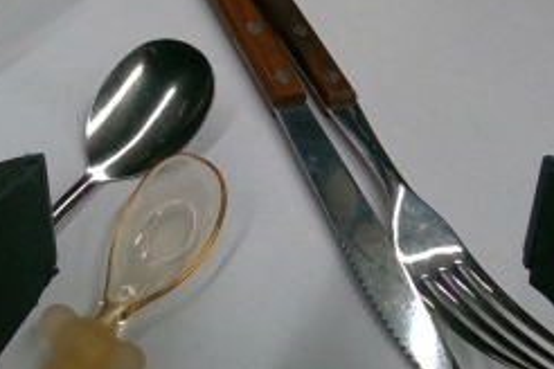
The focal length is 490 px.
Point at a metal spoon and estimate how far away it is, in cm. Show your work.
Location: (145, 106)
Endpoints: (93, 101), (155, 164)
Size in the image = sqrt((155 - 93)^2 + (164 - 101)^2) = 88 px
Physical size ≈ 3.0 cm
Distance = focal length * physical size / size in the image = 490 * 3.0 / 88 = 16.7 cm
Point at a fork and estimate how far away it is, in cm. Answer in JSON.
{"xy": [410, 217], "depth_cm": 15.5}
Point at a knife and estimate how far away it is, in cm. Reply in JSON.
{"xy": [309, 149], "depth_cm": 16.4}
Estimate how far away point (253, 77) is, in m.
0.190
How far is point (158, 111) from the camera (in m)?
0.157
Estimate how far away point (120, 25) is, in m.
0.198
